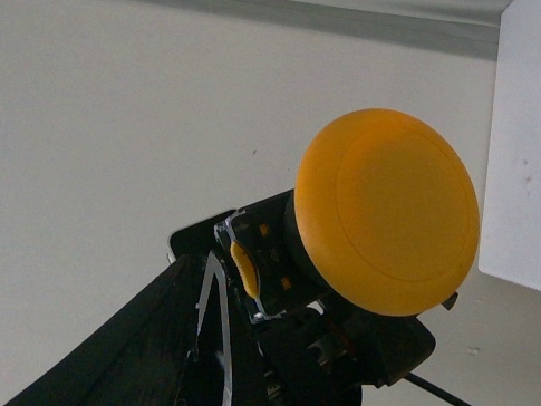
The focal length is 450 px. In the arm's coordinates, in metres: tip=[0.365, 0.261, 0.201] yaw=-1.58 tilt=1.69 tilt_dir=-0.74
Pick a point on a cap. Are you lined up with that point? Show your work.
Cap: at (385, 212)
Where the gripper would land, going straight down: (359, 256)
Error right in the image ≈ 0.007 m
Error up in the image ≈ -0.029 m (as if seen from straight overhead; perspective puts the point's pixel above the landing spot)
Image right, in the arm's axes = (cos(yaw), sin(yaw)) = (cos(-1.58), sin(-1.58)) = (-0.009, -1.000)
Image up, in the arm's axes = (-sin(yaw), cos(yaw)) = (1.000, -0.009)
Move = error right × image right + error up × image up = 0.007 × (-0.009, -1.000) + (-0.029) × (1.000, -0.009) = (-0.029, -0.007) m
Target = tip + move = (0.365, 0.261) + (-0.029, -0.007) = (0.336, 0.254) m
Distance to move = √((-0.029)² + (-0.007)²) = 0.030 m
Lined up (within 0.02 m)? 0.030 ≥ 0.02, so no
